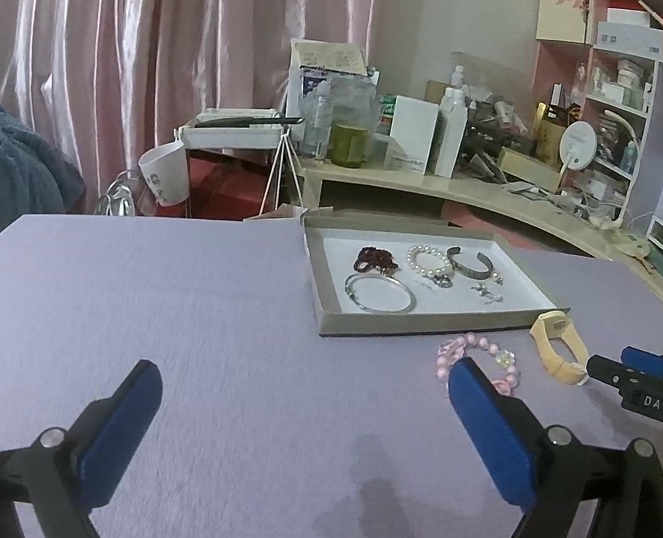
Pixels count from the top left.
Question: What is the depth value of the spot at pixel x=548, y=207?
Answer: ~859 mm.

Question: Quick one: depth of the spot at pixel x=572, y=91?
Answer: ~882 mm.

Question: camera to the spot at pixel x=70, y=116 distance pls
Answer: ~791 mm.

